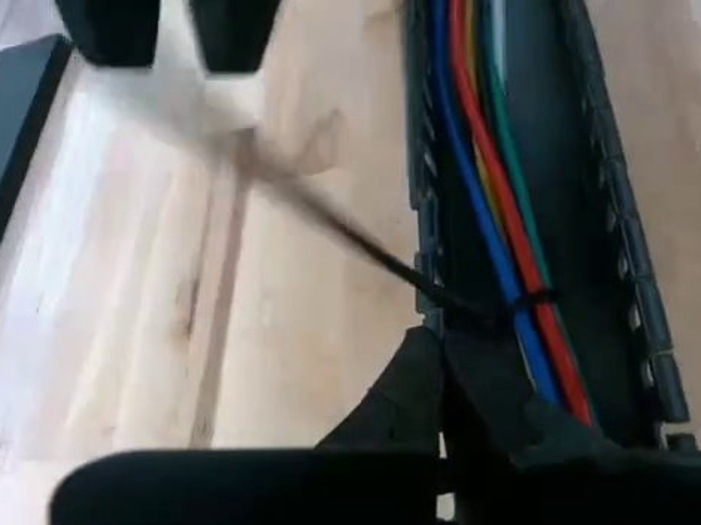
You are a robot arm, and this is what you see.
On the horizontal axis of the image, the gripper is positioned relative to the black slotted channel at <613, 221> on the left.
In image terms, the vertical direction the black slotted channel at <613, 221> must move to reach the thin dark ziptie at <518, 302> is down.
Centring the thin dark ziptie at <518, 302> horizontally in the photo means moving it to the left.
